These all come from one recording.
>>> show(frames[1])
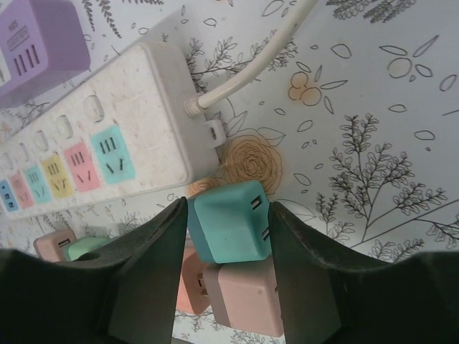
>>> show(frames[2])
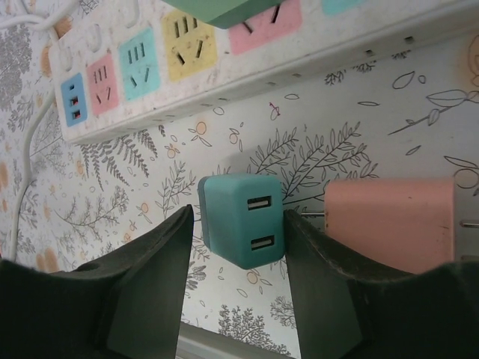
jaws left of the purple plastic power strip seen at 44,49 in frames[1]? no
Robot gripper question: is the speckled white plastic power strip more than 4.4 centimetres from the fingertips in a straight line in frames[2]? yes
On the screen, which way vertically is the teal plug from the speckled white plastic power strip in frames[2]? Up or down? down
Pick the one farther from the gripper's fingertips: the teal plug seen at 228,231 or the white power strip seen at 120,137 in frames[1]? the white power strip
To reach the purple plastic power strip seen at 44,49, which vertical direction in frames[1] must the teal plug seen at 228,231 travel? up
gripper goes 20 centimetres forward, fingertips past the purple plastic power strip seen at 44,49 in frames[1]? yes
